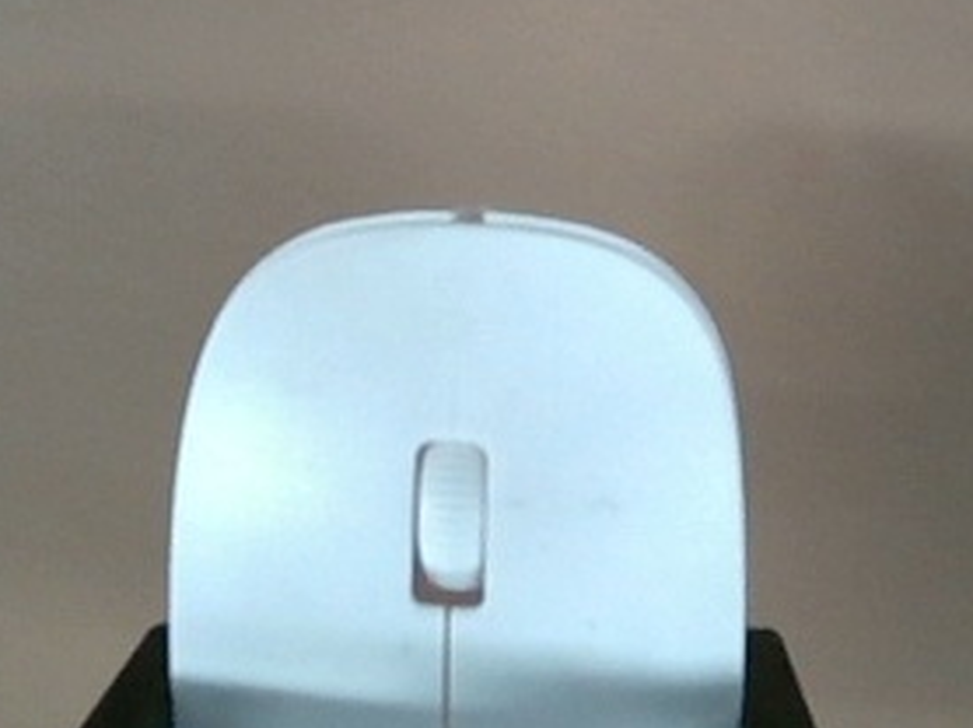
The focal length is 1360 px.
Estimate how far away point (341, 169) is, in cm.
24.6
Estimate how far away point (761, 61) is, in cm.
23.1
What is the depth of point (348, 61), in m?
0.240
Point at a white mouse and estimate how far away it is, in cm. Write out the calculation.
Position in the image: (460, 509)
Endpoints: (173, 631), (743, 631)
Apparent size = 743 - 173 = 570 px
True size ~ 5.7 cm
Distance = focal length * true size / apparent size = 1360 * 5.7 / 570 = 13.6 cm
